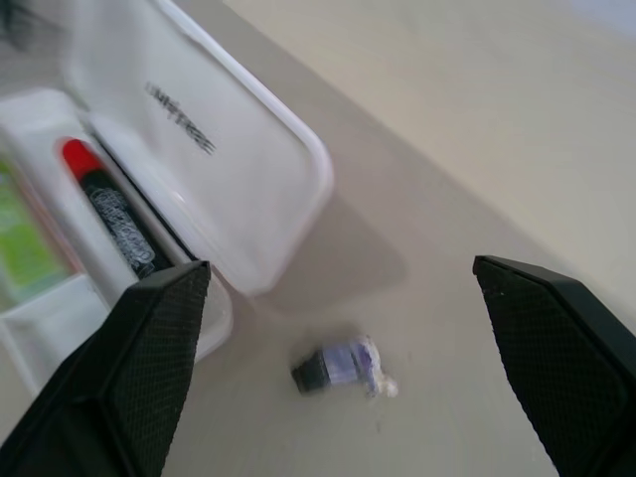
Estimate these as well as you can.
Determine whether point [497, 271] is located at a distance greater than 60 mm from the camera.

yes

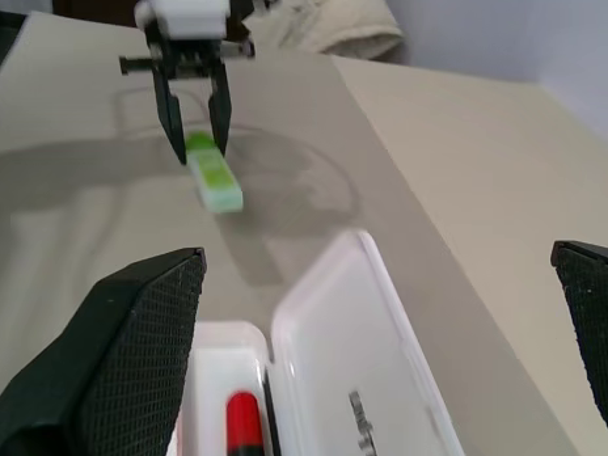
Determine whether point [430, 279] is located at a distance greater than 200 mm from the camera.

yes

